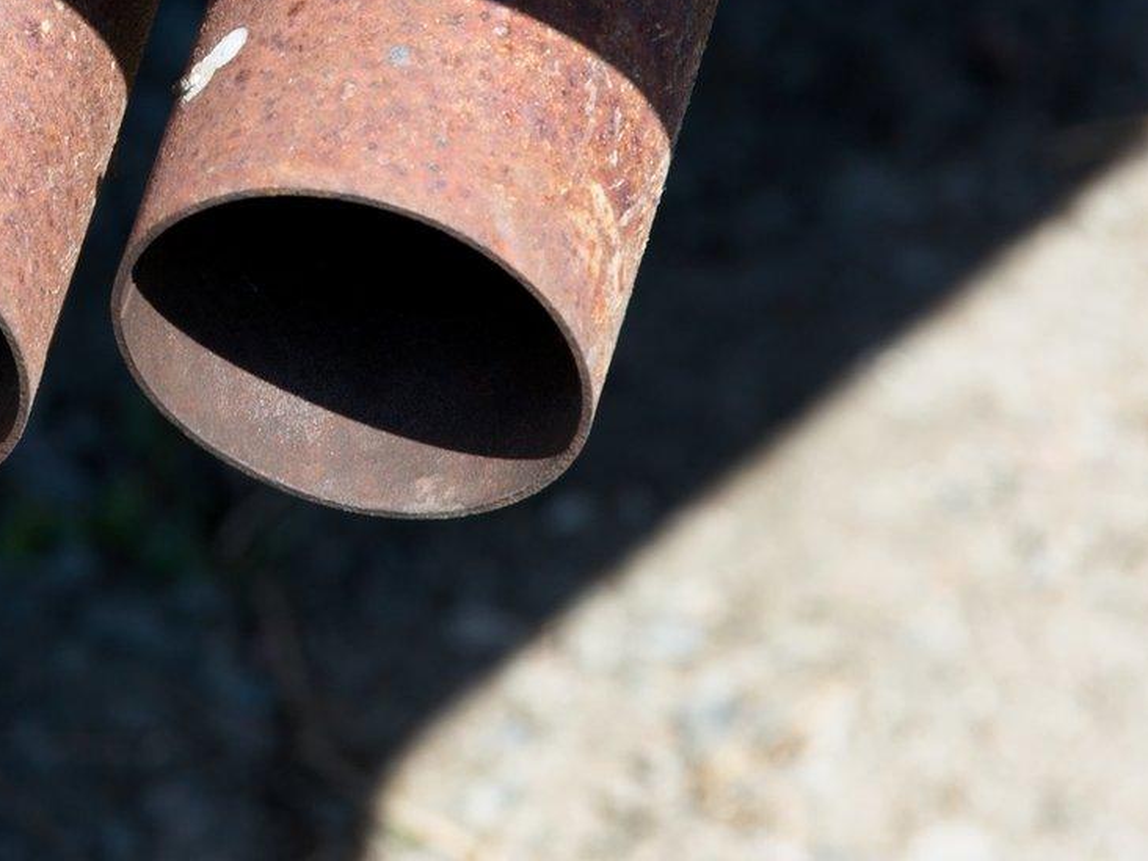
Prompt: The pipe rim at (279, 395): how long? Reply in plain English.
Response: A ruler laid along the pipe rim at (279, 395) would read about 7.1 cm.

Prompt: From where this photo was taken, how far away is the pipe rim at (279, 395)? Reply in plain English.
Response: From the lens, the pipe rim at (279, 395) is about 66.7 cm away.

